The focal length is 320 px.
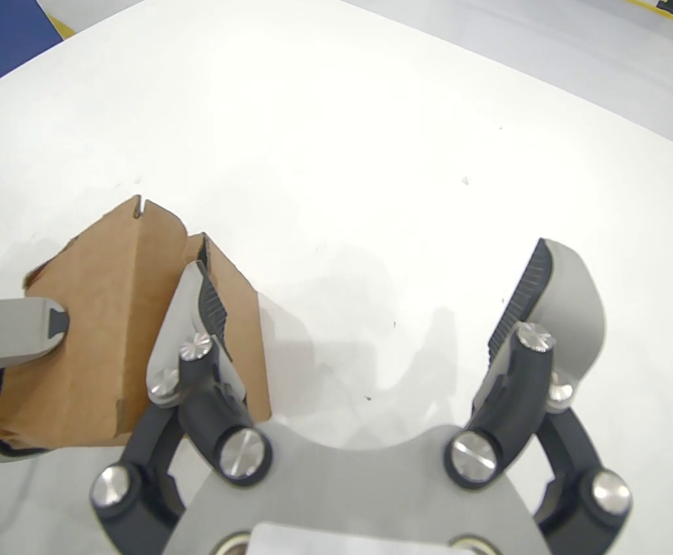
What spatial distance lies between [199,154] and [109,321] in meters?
0.21

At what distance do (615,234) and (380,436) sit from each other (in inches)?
9.42

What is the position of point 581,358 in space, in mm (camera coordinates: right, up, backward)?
(60, -20, -73)

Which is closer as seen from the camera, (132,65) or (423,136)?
(423,136)

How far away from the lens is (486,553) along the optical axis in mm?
50

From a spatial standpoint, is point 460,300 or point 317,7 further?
point 317,7

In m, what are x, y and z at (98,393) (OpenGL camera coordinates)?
(-0.074, -0.036, -0.103)

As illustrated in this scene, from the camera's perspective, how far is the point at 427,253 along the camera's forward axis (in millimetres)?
232

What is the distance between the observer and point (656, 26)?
4.864 feet

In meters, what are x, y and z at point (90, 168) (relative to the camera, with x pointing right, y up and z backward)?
(-0.219, 0.097, -0.274)

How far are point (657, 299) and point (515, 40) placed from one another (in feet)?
6.29

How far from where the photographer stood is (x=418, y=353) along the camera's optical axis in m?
0.20

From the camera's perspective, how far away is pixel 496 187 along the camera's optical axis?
0.832 ft

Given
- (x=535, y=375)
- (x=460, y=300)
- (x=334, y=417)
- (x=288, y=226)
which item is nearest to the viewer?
(x=535, y=375)

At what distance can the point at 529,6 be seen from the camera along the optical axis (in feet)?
5.19

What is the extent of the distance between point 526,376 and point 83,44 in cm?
56.0

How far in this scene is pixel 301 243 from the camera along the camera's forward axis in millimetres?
239

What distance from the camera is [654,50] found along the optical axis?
1.39 meters

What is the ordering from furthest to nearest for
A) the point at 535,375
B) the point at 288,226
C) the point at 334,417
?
the point at 288,226 → the point at 334,417 → the point at 535,375

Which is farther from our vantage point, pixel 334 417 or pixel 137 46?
pixel 137 46

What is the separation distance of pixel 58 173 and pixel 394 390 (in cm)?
33.8

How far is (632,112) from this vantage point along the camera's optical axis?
3.988 ft

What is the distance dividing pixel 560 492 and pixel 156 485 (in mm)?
92
